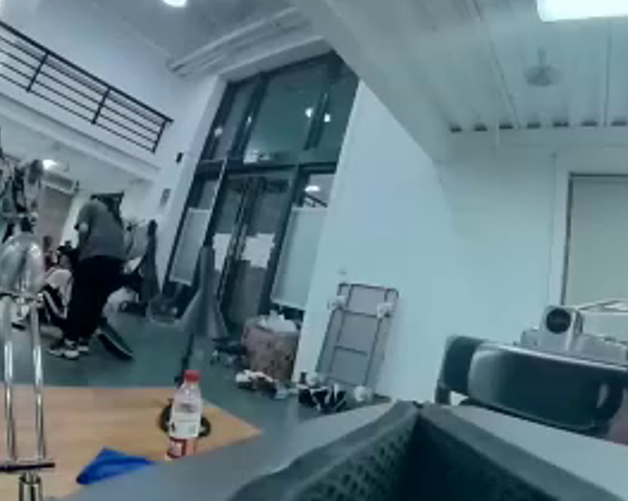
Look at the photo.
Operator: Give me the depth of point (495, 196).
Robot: 2.79 m.
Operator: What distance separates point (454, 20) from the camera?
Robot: 1.75 m.
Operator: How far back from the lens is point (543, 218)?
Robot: 2.50 m.
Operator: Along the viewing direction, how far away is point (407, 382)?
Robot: 2.92 m.
